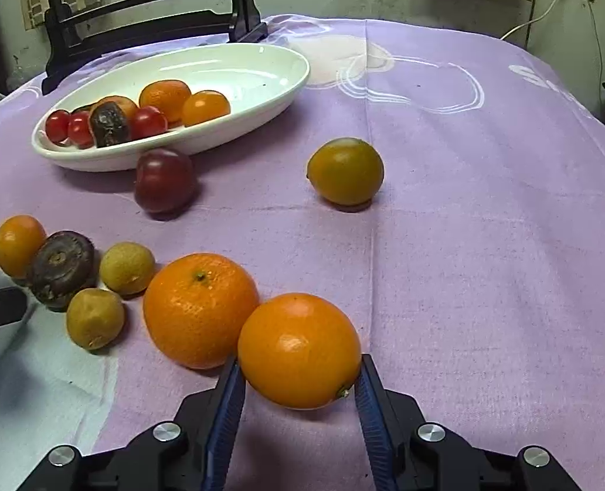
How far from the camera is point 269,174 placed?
0.227m

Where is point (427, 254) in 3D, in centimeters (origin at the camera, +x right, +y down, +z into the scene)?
(6.2, 0.4, 17.1)

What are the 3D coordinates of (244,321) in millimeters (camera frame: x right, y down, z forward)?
(-20, 26, 120)

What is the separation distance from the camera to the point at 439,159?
22.6cm

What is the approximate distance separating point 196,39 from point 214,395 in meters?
0.552

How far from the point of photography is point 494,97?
299 millimetres

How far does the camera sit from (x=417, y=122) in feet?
0.854

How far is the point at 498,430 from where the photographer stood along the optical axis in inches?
4.22

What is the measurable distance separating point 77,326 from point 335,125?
223 mm

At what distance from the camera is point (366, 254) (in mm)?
176

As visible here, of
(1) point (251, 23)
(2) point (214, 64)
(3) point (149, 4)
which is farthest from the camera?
(3) point (149, 4)

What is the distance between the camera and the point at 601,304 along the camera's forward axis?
14.0 centimetres

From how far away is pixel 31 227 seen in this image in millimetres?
165

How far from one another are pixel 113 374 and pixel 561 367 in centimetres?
19.5

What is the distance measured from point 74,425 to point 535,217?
264mm

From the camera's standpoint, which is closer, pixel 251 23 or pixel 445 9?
pixel 251 23

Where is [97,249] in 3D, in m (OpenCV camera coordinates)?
(-0.119, 0.000, 0.186)

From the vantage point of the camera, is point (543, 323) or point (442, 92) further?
point (442, 92)

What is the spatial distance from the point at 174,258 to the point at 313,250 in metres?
0.072

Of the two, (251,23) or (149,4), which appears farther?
(149,4)

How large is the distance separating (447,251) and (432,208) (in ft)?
0.106

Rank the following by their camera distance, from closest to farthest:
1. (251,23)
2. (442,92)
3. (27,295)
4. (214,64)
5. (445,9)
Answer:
(27,295), (442,92), (214,64), (251,23), (445,9)

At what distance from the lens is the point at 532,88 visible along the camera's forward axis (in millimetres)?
323
